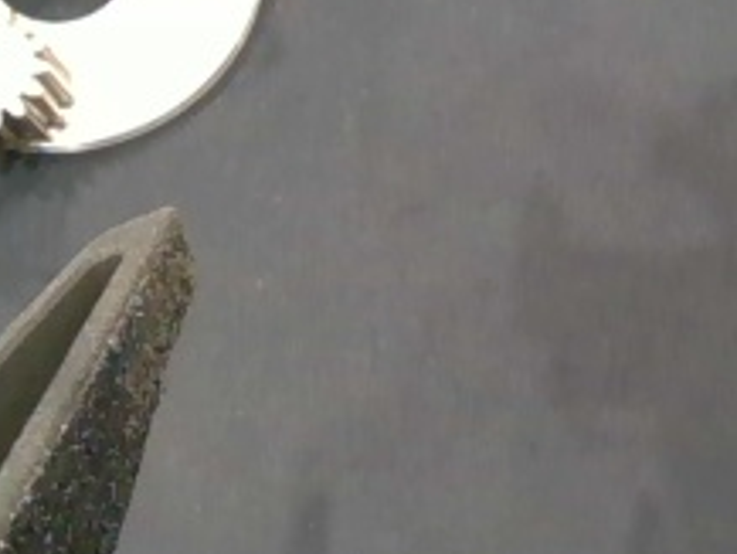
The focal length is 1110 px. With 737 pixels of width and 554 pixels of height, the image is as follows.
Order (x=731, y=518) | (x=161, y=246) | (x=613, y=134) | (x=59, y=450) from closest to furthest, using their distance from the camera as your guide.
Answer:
(x=59, y=450) → (x=161, y=246) → (x=731, y=518) → (x=613, y=134)

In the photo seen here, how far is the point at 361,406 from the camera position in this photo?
14.21 inches

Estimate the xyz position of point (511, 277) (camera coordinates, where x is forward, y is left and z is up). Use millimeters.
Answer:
(367, -48, 0)

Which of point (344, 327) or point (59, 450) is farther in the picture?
point (344, 327)

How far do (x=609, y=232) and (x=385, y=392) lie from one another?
0.09 meters

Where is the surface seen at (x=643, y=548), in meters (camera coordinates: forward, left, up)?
(0.343, -0.088, -0.087)

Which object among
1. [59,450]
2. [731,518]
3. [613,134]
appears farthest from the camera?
[613,134]

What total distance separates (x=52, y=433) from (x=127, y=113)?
30.0 cm

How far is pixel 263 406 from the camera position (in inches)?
14.31

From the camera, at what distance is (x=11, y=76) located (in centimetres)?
38.5

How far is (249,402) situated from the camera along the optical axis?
364mm

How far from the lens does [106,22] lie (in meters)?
0.39

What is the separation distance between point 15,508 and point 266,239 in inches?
11.46

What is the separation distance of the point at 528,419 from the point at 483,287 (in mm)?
46

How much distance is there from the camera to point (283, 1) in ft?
1.30

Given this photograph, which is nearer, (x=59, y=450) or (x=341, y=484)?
(x=59, y=450)

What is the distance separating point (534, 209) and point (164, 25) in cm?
14.1

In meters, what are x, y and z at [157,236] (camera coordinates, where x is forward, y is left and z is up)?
(0.121, 0.022, 0.004)

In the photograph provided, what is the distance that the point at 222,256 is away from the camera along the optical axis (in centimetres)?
37.6

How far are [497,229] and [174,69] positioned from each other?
122 millimetres

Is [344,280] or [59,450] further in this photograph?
[344,280]

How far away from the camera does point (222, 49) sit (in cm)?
38.6

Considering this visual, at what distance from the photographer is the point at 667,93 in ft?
1.24
